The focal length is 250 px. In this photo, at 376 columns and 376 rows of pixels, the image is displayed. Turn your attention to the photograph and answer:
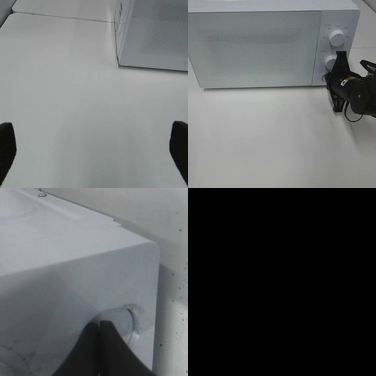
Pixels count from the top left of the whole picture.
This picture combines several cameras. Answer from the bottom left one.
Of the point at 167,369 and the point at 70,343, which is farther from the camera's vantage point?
the point at 167,369

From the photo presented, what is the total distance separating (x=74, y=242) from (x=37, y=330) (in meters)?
0.04

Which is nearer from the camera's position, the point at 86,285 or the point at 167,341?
the point at 86,285

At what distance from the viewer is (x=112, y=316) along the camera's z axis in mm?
117

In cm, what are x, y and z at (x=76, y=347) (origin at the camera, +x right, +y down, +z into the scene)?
(-0.6, 2.4, 9.3)

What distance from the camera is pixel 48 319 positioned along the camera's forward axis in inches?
3.96

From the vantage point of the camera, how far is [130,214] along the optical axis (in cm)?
16.4

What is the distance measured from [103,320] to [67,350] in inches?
0.80

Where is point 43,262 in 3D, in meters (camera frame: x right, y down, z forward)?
(-0.020, -0.008, 0.099)

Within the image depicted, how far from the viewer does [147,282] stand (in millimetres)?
121

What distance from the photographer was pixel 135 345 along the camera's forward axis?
130 mm

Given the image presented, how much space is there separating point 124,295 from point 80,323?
24 mm

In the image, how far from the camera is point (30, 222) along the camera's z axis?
151 millimetres

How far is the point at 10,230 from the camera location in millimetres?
136

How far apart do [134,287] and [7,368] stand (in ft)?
0.21

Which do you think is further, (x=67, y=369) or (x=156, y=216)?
(x=156, y=216)

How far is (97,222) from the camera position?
15.1cm
